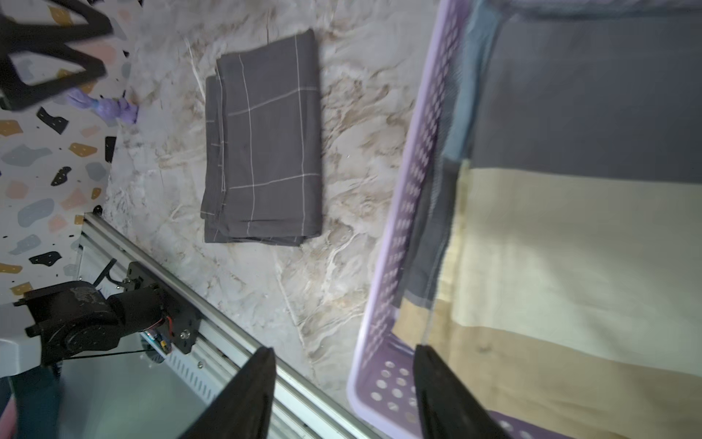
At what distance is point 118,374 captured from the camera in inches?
19.03

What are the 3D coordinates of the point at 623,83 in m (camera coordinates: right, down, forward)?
(0.175, -0.079, 0.154)

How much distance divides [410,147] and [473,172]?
4.9 cm

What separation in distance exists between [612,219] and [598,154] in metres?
0.04

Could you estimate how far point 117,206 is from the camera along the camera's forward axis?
499 millimetres

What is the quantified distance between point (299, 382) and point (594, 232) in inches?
13.10

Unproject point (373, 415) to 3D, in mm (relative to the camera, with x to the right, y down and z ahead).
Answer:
(22, 147, 197)

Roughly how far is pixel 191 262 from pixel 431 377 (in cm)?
43.6

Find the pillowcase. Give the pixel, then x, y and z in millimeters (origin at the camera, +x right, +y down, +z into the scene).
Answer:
[265, 144], at (-108, -93, 329)

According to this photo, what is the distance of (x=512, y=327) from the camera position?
0.590 feet

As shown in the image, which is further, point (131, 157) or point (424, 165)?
point (131, 157)

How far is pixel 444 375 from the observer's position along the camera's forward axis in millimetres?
76

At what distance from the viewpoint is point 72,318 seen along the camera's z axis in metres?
0.31

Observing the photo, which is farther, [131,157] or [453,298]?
[131,157]

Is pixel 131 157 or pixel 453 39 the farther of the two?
pixel 131 157

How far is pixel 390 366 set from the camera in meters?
0.26

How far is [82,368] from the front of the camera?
21.25 inches

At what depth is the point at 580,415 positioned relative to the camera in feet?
0.54
